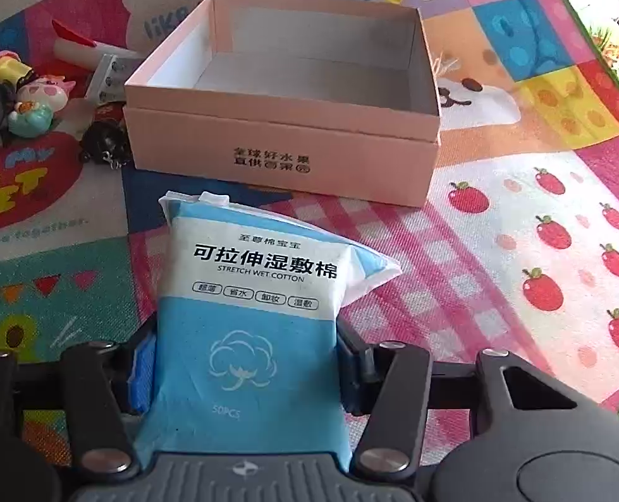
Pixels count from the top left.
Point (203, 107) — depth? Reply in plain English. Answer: From where the picture was taken, point (203, 107) is about 10.4in away.
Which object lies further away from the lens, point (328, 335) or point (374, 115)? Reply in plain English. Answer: Of point (328, 335) and point (374, 115), the more distant from the viewpoint is point (374, 115).
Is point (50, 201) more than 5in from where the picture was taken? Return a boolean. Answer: True
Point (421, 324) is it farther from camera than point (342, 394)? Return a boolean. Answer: True
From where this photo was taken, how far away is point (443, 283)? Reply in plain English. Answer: The image puts point (443, 283) at a depth of 10.1in.
